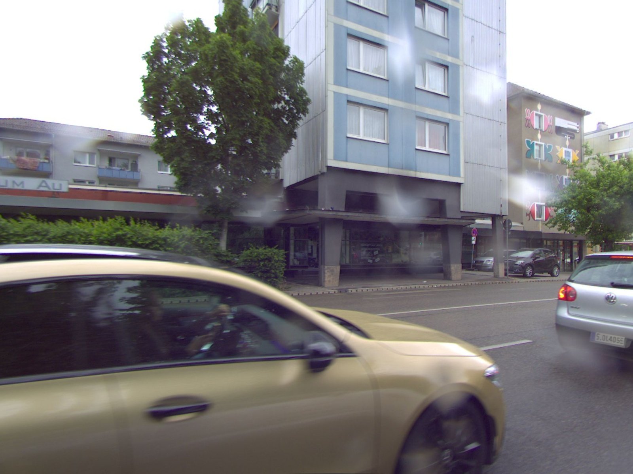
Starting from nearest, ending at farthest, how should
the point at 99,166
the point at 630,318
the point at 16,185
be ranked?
the point at 630,318, the point at 16,185, the point at 99,166

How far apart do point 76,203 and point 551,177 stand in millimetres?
39027

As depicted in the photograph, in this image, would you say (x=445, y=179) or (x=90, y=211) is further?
(x=445, y=179)

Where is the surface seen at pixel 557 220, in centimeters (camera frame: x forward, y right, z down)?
(2969, 1902, -125)

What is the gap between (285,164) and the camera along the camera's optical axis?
19100 mm

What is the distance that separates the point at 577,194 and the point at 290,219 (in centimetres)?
2099

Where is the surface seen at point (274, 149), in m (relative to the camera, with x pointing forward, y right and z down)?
(14.29, -1.52, -3.06)

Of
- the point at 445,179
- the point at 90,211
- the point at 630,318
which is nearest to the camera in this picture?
the point at 630,318

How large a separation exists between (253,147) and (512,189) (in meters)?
30.0

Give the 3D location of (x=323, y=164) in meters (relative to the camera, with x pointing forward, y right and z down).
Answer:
(15.68, 0.31, -2.82)

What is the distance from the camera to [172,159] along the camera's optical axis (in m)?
13.2

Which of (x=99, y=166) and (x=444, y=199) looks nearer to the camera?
(x=444, y=199)

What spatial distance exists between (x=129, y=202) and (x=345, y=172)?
324 inches

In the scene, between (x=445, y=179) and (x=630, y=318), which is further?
(x=445, y=179)

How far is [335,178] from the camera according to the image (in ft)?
52.5

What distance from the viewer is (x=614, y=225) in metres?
27.3

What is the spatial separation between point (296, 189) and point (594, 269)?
16.2 meters

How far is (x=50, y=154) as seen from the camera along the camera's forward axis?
39580 mm

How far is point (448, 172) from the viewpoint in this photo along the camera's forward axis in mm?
18595

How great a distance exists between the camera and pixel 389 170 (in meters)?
17.0

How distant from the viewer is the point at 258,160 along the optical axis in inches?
558

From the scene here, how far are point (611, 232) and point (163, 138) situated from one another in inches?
1158

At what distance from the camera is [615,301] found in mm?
4374
